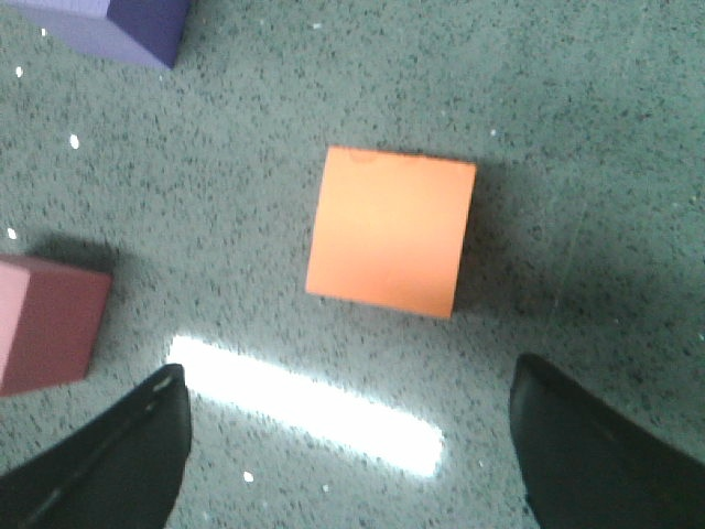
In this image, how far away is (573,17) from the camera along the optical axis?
26.6 cm

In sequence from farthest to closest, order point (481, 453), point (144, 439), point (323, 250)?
point (481, 453), point (323, 250), point (144, 439)

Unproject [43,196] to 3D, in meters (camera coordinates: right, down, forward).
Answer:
(-0.171, -0.031, 0.307)

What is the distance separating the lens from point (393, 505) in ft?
0.858

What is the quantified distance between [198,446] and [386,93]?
0.675ft

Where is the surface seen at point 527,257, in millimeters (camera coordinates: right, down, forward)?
(85, 3, 260)

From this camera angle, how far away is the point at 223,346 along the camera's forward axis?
283mm

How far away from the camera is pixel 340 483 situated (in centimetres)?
26.7

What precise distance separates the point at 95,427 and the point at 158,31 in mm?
245

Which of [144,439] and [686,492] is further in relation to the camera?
[144,439]

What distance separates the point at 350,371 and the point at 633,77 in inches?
7.70

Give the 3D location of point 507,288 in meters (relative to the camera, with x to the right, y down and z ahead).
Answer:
(0.076, 0.017, 0.261)

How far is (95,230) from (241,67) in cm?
12.0

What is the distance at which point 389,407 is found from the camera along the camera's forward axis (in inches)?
10.46

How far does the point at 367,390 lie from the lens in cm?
26.8

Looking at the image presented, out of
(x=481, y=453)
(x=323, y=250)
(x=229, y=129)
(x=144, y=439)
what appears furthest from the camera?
(x=229, y=129)

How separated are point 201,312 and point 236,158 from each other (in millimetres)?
84

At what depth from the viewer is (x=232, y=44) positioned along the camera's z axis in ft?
0.972

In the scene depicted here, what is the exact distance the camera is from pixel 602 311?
253mm

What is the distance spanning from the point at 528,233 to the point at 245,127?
0.156 meters

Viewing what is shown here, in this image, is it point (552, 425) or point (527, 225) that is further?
point (527, 225)

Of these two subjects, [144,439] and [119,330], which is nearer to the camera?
[144,439]

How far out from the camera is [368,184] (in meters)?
0.216
